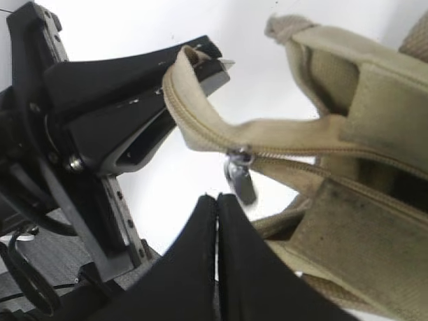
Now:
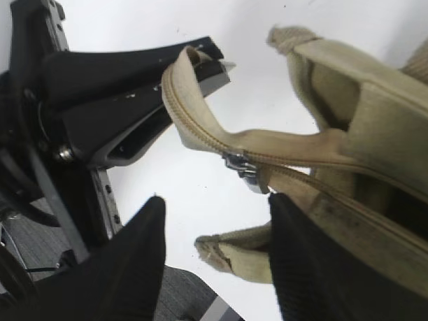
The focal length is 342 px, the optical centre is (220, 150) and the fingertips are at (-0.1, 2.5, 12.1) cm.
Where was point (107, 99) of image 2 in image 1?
[112, 107]
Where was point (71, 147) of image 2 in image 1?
[80, 156]
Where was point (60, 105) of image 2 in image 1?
[66, 116]
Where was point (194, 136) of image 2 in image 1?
[198, 135]
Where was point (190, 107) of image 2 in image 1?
[192, 106]
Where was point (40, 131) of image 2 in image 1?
[49, 143]
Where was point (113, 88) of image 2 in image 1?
[117, 96]
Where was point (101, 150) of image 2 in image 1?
[110, 157]
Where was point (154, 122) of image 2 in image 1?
[158, 126]
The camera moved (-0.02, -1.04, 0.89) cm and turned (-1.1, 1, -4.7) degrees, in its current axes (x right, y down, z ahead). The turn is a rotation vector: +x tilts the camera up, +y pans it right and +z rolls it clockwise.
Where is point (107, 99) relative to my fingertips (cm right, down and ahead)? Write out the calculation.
Match in image 1: (112, 107)
Lens distortion: small
With the camera's turn undone = (112, 107) rotated by (1.1, -1, 4.7) degrees = (109, 91)
Parallax in y = 91 - 99 = -8 px, too small to triangulate
Depth ~ 15.6 cm
Right of the camera = (x - centre x) * depth / focal length = (107 - 220) * 15.6 / 342 = -5.2 cm
Down from the camera = (y - centre y) * depth / focal length = (99 - 150) * 15.6 / 342 = -2.3 cm
Offset = (right, down, depth) - fingertips = (-5.2, -2.3, 15.6) - (-0.1, 2.5, 12.1) = (-5.1, -4.8, 3.5) cm
If I closed now, would that point be between the fingertips? no
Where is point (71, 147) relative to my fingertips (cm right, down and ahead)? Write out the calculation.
Match in image 1: (80, 156)
Lens distortion: small
With the camera's turn undone = (80, 156) rotated by (1.1, -1, 4.7) degrees = (73, 138)
Parallax in y = 138 - 147 = -9 px, too small to triangulate
Depth ~ 15.8 cm
Right of the camera = (x - centre x) * depth / focal length = (71 - 220) * 15.8 / 342 = -6.9 cm
Down from the camera = (y - centre y) * depth / focal length = (147 - 150) * 15.8 / 342 = -0.1 cm
Offset = (right, down, depth) - fingertips = (-6.9, -0.1, 15.8) - (-0.1, 2.5, 12.1) = (-6.8, -2.6, 3.7) cm
If I closed now, would that point be between the fingertips? no
